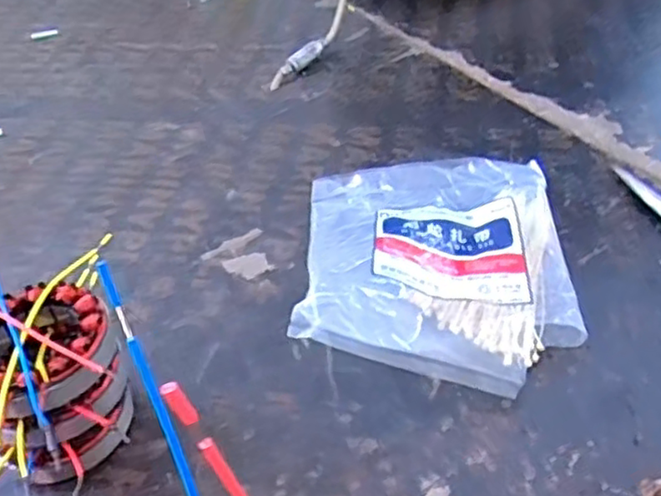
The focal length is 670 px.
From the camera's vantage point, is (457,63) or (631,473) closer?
(631,473)

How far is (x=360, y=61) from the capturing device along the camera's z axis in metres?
0.791

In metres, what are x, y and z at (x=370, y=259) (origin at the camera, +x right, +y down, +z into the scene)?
(0.029, 0.008, 0.481)

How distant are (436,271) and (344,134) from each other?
0.786 feet

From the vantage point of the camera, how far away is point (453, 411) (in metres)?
0.443

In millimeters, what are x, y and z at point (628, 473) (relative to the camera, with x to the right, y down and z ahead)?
(178, 135, 397)

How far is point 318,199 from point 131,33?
0.457m

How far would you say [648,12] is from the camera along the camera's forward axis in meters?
0.841

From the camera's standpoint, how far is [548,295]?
494 mm

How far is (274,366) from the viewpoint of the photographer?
49.0cm

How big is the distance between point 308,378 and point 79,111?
18.53 inches

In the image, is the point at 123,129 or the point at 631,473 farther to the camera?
the point at 123,129

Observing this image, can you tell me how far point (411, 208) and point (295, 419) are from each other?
210 millimetres

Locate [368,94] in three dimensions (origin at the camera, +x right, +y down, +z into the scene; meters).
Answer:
(0.042, -0.169, 0.739)

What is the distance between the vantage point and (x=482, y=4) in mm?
871

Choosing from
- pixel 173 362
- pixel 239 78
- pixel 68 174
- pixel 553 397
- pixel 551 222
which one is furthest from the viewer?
pixel 239 78

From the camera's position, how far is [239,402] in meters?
0.467

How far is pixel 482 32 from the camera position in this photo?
0.802 metres

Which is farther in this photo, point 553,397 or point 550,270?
point 550,270

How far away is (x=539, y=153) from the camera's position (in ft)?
2.066

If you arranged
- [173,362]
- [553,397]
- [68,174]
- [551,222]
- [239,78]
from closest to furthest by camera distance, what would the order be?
1. [553,397]
2. [173,362]
3. [551,222]
4. [68,174]
5. [239,78]

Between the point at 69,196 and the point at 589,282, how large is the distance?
19.12 inches

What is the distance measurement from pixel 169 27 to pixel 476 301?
0.625 m
